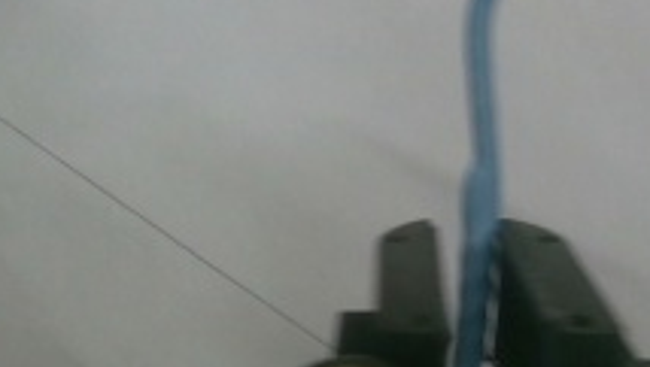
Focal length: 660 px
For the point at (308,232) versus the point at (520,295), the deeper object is the point at (308,232).
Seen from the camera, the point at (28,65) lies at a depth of 213 mm.
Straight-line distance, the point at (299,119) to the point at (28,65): 85 mm.
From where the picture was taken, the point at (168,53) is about 208 mm away.
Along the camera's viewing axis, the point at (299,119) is 192 mm out.
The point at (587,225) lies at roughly 166 mm from the camera.
